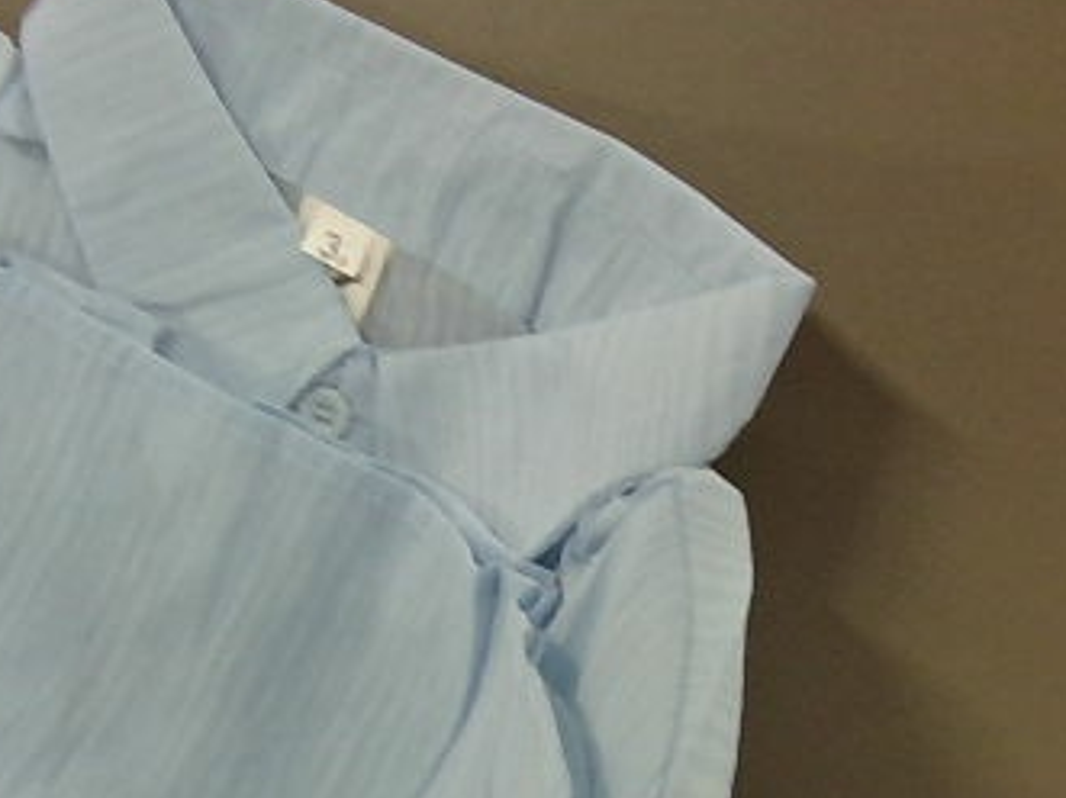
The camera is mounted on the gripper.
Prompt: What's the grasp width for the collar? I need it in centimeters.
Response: ~8.2 centimeters

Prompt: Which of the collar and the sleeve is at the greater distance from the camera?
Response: the collar

